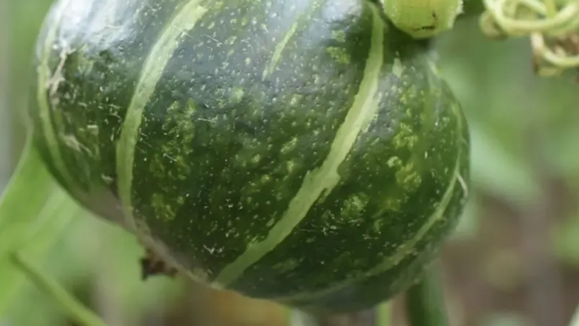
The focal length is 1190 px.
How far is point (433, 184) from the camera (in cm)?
32.5
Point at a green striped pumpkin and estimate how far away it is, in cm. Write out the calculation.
Position in the image: (248, 117)
Opposite edges: (56, 5), (448, 234)
Size in the image = √((448 − 56)² + (234 − 5)²) = 454 px
Physical size ≈ 12.3 cm
Distance from the camera = focal length × physical size / size in the image = 1190 × 12.3 / 454 = 32.2 cm
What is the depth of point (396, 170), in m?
0.319
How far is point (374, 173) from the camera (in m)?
0.317
